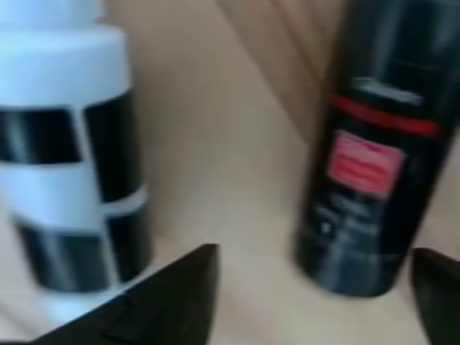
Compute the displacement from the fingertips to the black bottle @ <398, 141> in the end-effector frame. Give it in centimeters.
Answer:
1.5 centimetres right / 3.5 centimetres up / 0.8 centimetres back
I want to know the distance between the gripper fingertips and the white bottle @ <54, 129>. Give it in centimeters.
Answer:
7.0 centimetres
